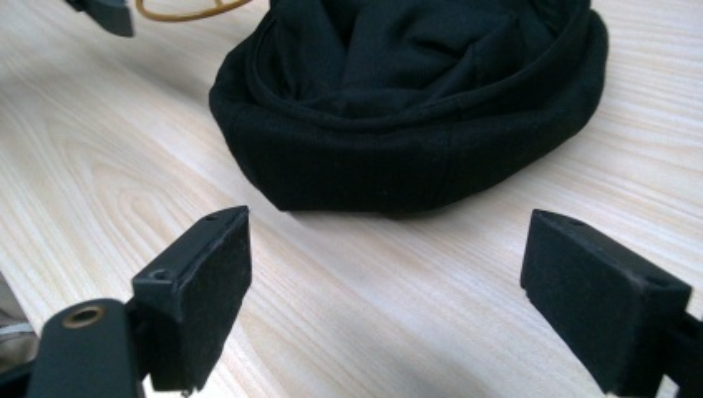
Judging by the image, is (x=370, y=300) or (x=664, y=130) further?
(x=664, y=130)

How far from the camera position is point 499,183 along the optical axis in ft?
0.60

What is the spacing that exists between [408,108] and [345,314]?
0.09 metres

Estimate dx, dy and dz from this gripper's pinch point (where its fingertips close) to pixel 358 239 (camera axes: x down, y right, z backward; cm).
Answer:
(1.3, -0.5, -6.2)

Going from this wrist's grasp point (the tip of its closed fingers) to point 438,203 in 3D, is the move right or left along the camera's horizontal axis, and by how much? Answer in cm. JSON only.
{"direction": "right", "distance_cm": 3.1}

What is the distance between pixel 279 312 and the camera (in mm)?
158

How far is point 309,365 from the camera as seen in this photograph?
0.470ft

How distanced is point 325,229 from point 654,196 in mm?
154

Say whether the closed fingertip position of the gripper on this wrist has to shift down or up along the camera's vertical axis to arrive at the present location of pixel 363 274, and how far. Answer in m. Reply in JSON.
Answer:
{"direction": "down", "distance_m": 0.028}

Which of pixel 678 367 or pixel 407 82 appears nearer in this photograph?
pixel 678 367

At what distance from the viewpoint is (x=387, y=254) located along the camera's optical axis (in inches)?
6.59

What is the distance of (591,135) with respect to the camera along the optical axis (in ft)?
0.63

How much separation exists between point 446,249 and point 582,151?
9.3 centimetres

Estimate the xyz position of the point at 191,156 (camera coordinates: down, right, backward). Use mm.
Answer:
(-27, -101, -228)

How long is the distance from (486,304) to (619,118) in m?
0.14

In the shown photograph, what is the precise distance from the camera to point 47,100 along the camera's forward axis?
0.30 metres

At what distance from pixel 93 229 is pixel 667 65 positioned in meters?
0.35

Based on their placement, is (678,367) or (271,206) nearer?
(678,367)

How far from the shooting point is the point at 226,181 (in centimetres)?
21.0

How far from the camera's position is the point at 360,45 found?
180mm

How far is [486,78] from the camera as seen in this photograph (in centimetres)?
15.9

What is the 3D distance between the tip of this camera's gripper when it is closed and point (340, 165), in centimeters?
4.9

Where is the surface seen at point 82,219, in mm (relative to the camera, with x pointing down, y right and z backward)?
(12, -157, -209)

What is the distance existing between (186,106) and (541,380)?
0.27 metres

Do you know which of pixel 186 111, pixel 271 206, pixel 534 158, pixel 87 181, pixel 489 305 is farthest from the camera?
pixel 186 111

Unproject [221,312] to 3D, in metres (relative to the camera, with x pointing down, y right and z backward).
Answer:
(0.025, -0.029, -0.080)

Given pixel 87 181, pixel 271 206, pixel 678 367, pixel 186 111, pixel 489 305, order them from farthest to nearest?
pixel 186 111, pixel 87 181, pixel 271 206, pixel 489 305, pixel 678 367
